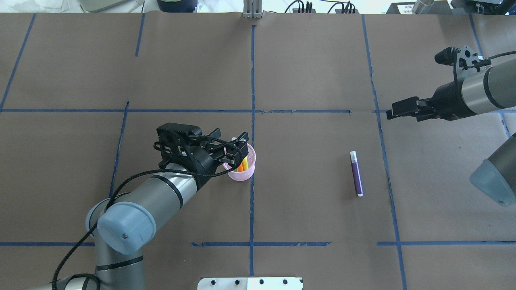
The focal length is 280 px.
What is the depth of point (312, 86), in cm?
93.4
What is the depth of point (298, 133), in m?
0.873
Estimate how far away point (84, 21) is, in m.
1.023
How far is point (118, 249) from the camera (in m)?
0.433
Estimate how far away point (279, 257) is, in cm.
74.2
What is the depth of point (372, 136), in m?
0.870
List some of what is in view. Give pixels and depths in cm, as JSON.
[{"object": "small metal cup", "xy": [421, 7], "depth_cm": 107.3}, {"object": "aluminium frame post", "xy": [251, 9], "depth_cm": 99.2}, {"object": "orange black connector strip", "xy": [299, 10], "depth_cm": 113.0}]
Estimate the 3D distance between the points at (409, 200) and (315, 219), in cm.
27.6
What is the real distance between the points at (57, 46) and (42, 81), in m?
0.143
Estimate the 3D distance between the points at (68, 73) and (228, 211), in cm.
70.9
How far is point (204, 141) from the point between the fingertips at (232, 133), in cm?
7.7
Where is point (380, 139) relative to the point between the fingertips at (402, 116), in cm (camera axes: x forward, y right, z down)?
17.9, 2.2, 5.5
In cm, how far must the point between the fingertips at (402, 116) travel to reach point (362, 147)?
19.3
